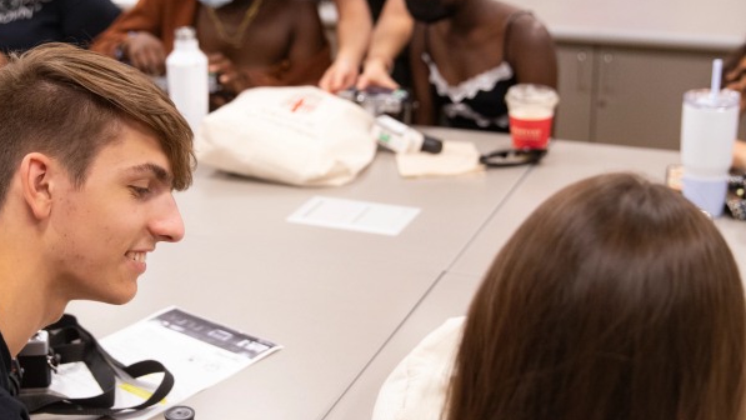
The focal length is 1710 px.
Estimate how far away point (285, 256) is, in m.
2.853
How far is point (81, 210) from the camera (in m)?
2.228
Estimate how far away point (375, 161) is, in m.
3.261
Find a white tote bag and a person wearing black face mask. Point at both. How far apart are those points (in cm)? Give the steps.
White tote bag: at (288, 136), depth ≈ 314.5 cm
Person wearing black face mask: at (459, 28), depth ≈ 340.0 cm
Offset in the image plane ≈ 41.2 cm
Depth offset = 340.0 − 314.5 = 25.5 cm
Distance = √(offset in the image plane² + depth offset²) = √(41.2² + 25.5²) = 48.5 cm
